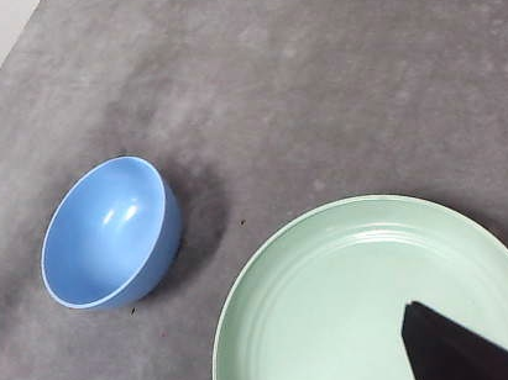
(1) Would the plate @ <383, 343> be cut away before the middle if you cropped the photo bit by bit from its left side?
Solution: No.
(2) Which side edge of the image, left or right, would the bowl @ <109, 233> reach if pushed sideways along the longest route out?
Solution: Right.
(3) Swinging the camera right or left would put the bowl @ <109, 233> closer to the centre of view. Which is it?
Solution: Left.
